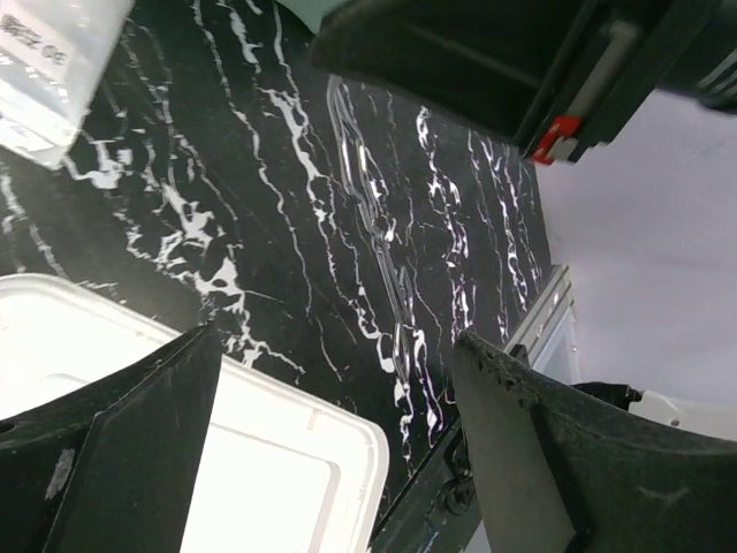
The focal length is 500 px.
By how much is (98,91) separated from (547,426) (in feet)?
0.768

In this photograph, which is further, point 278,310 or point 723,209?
point 723,209

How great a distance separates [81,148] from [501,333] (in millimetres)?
469

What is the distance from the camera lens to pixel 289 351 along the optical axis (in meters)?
0.317

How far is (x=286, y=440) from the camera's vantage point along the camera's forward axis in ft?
0.995

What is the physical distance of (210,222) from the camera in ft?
0.883

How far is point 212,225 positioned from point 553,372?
1.898 ft

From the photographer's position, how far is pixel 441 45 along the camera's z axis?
16.7 cm

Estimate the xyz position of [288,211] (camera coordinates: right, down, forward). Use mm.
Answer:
(-51, -41, 315)

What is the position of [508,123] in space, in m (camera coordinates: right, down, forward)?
(0.048, -0.053, 0.176)

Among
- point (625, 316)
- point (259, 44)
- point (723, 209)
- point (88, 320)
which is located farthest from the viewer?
point (625, 316)

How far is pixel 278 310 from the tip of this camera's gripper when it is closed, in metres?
0.166

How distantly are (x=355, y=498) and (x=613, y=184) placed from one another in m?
0.510

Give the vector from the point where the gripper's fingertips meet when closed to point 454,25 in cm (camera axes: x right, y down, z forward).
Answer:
(3.8, -10.0, 1.3)

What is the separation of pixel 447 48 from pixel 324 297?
0.671ft

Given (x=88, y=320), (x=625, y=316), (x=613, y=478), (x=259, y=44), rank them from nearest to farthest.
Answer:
(x=613, y=478) < (x=88, y=320) < (x=259, y=44) < (x=625, y=316)

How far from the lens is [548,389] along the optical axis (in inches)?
3.93

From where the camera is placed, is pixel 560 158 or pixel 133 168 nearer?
pixel 560 158

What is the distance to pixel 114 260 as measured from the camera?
0.228m

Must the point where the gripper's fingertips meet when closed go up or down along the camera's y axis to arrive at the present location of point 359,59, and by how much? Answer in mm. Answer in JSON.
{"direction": "up", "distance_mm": 96}

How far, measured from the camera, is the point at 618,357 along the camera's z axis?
2.486ft

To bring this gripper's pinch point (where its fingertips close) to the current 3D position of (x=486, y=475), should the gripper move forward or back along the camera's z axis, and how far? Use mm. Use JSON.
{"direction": "back", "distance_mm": 33}

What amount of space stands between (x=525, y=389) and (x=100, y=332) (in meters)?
0.191

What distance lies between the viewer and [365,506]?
35.2cm

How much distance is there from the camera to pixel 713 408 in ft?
1.337

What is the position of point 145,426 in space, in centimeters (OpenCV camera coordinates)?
(-4.3, 2.9, 9.3)

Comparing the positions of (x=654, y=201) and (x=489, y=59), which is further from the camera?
(x=654, y=201)
